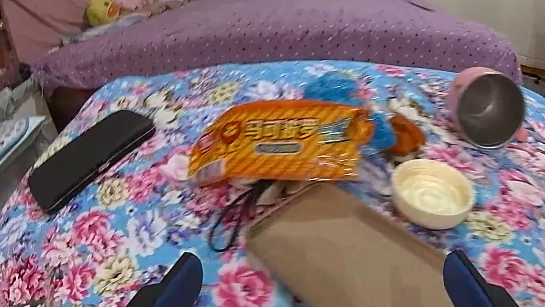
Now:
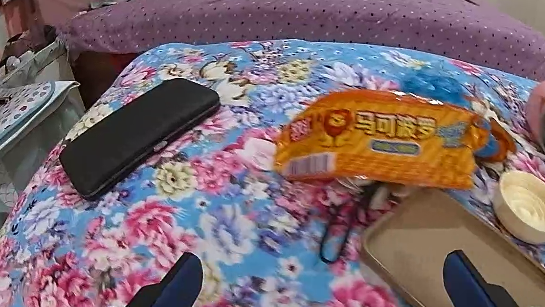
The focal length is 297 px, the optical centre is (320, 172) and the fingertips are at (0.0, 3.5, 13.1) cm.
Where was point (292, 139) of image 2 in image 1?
[201, 152]
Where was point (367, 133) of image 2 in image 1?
[254, 138]
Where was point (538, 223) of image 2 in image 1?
[441, 208]
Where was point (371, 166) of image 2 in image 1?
[256, 167]
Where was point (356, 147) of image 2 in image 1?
[244, 151]
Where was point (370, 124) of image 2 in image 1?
[257, 130]
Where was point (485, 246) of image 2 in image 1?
[376, 234]
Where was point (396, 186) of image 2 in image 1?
[287, 183]
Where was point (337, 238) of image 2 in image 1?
[230, 232]
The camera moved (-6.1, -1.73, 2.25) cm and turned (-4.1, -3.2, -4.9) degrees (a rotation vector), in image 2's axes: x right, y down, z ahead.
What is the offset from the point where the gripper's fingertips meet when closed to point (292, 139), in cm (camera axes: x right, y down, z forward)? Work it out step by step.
In image 1: (201, 152)
Lens distortion: too large to triangulate
Depth by eye: about 20.1 cm
Right of the camera = (x - centre x) * depth / focal length = (292 - 320) * 20.1 / 297 = -1.9 cm
Down from the camera = (y - centre y) * depth / focal length = (139 - 172) * 20.1 / 297 = -2.2 cm
Offset = (right, down, depth) - fingertips = (-1.9, -2.2, 20.1) - (0.0, 3.5, 13.1) = (-1.9, -5.7, 7.0) cm
Between the fingers? no
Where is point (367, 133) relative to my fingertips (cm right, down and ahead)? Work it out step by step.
In image 1: (254, 138)
Lens distortion: small
Corrected for the turn = (254, 138) rotated by (4.1, 3.2, 4.9) degrees = (275, 112)
Disparity in x = 275 - 367 = -92 px
Pixels from centre = 275 - 320 = -45 px
Depth = (focal length * move right - pixels from centre * move ahead) / disparity = (297 * (-6.1) - (-45) * 2.25) / (-92) = (-1811.7 - (-101.25)) / (-92) = -1710.45 / (-92) = 18.6 cm
Right of the camera = (x - centre x) * depth / focal length = (367 - 320) * 18.6 / 297 = 2.9 cm
Down from the camera = (y - centre y) * depth / focal length = (133 - 172) * 18.6 / 297 = -2.4 cm
Offset = (right, down, depth) - fingertips = (2.9, -2.4, 18.6) - (0.0, 3.5, 13.1) = (2.9, -5.9, 5.5) cm
Between the fingers? no
